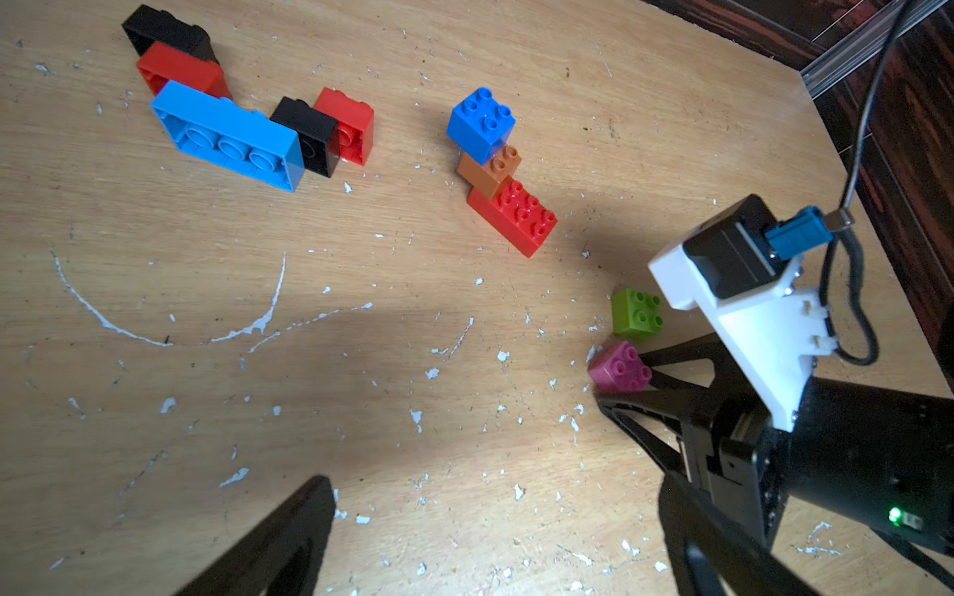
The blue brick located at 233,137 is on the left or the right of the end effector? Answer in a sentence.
That's left.
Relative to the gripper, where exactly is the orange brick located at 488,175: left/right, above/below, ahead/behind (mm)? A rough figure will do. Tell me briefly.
1 millimetre right, 57 millimetres up and 176 millimetres forward, gripper frame.
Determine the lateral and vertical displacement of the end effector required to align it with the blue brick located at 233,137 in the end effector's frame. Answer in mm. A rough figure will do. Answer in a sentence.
The alignment correction needed for the blue brick located at 233,137 in the gripper frame is 137 millimetres left and 81 millimetres up.
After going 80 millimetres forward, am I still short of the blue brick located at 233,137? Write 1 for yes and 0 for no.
1
